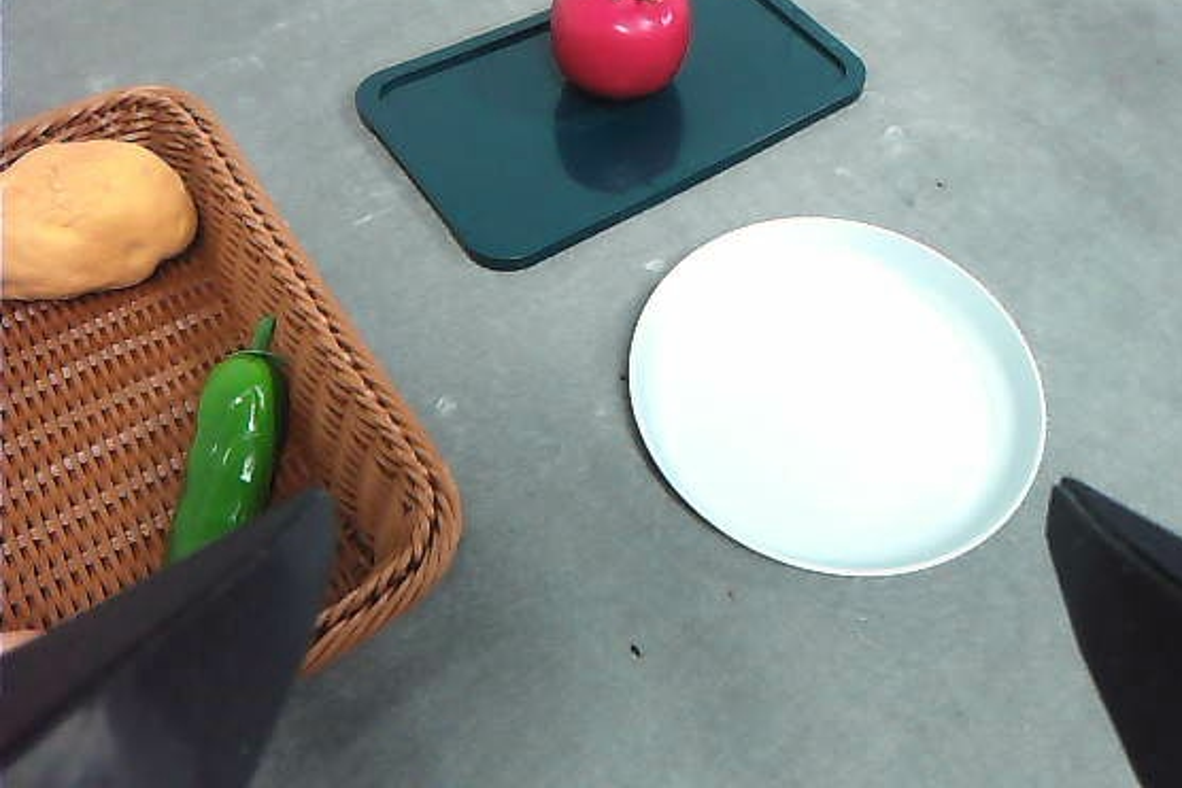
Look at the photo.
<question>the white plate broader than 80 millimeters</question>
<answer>Yes.</answer>
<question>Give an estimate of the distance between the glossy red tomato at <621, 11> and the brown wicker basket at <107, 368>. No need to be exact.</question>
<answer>My estimate is 296 millimeters.</answer>
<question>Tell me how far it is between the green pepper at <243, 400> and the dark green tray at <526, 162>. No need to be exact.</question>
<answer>Roughly 201 millimeters in a straight line.</answer>
